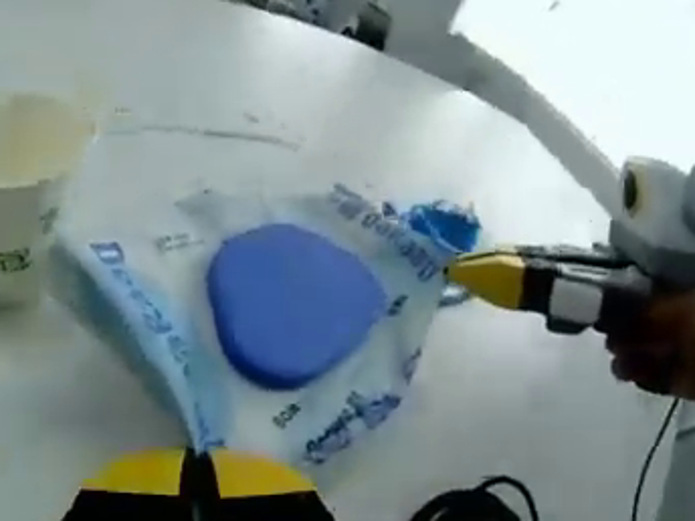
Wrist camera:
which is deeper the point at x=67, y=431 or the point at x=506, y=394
the point at x=506, y=394

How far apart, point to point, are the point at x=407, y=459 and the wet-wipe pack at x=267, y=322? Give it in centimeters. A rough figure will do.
about 12 centimetres

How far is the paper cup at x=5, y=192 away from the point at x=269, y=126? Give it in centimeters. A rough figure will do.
about 28 centimetres

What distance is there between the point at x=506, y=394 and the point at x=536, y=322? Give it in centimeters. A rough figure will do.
about 11 centimetres

